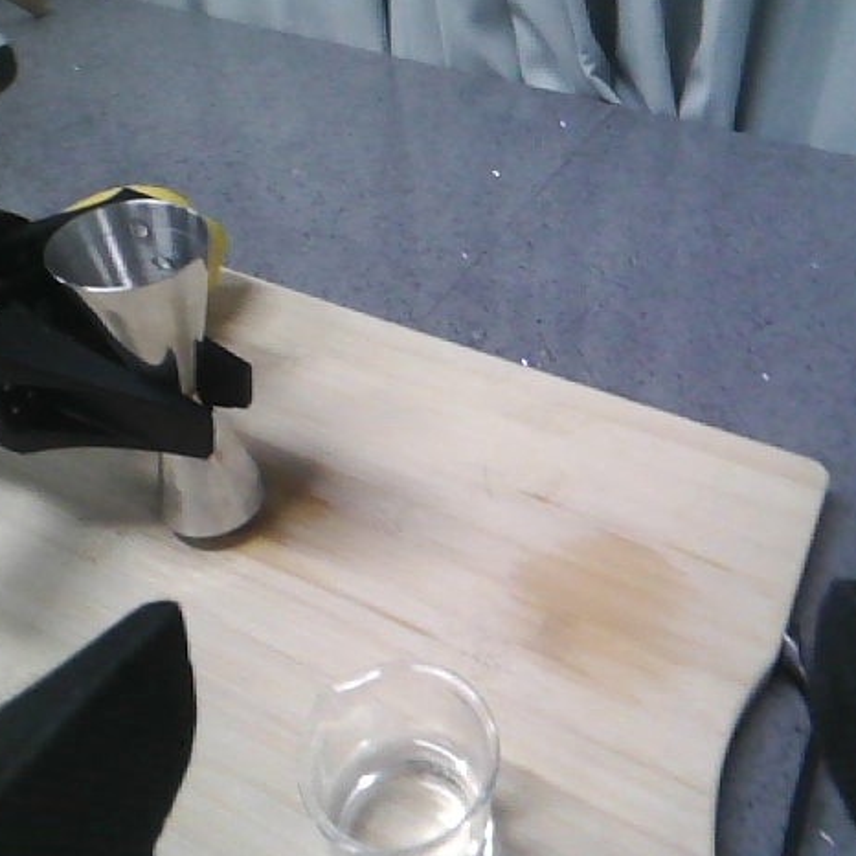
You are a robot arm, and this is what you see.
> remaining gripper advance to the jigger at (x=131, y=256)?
19.0 cm
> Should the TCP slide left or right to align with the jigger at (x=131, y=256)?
left
